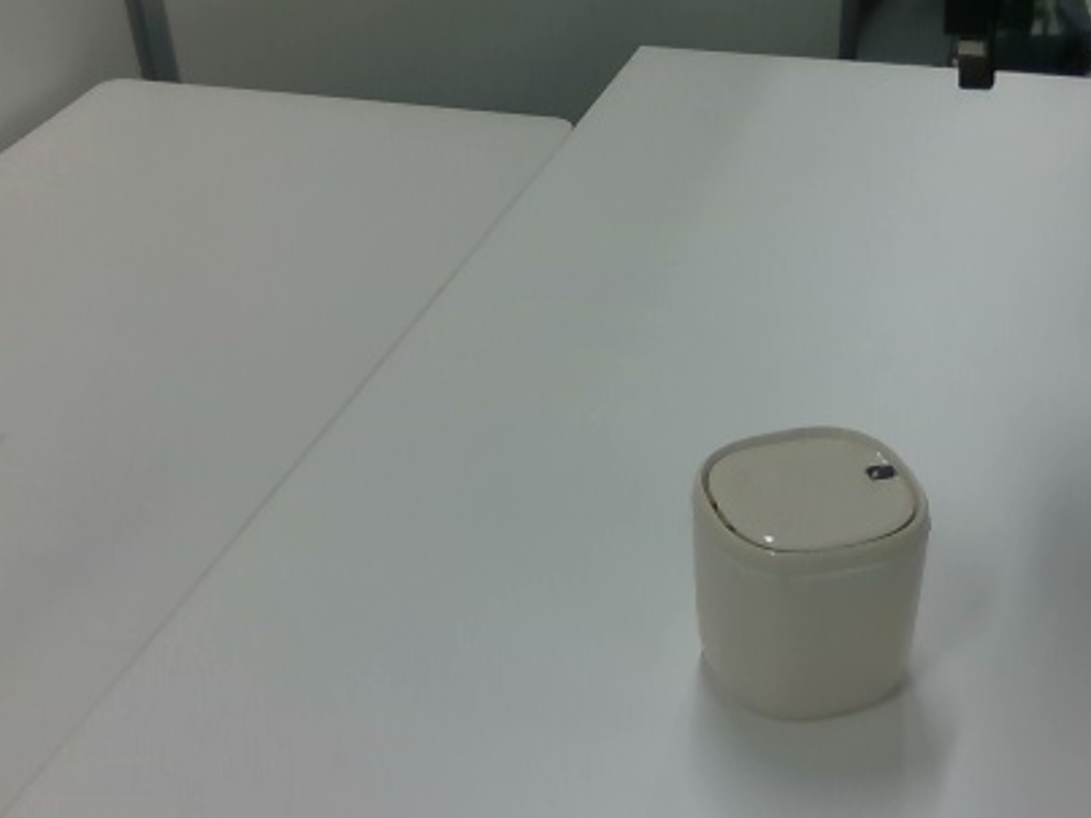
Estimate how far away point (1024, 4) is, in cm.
110.3
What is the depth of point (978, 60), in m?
1.036
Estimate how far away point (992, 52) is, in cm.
103.6
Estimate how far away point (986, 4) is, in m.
0.998
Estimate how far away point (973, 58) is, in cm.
103.6
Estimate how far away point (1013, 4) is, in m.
1.107
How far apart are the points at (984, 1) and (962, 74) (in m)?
0.060
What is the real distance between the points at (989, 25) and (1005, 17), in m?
0.120
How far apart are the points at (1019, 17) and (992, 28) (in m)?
0.106
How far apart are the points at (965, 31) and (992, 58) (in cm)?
3.8
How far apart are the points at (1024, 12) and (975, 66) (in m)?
0.100
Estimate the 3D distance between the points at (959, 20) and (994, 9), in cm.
2.6
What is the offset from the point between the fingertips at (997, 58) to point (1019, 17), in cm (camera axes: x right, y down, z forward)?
2.1, -3.3, 2.2
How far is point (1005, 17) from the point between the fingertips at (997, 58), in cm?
4.5
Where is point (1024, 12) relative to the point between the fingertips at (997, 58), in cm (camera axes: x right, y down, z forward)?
2.3, -3.6, 1.8
